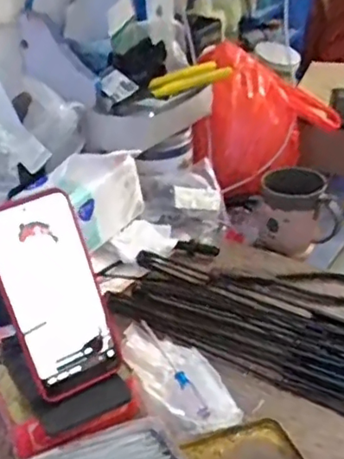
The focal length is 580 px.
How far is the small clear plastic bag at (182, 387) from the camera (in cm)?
54.6
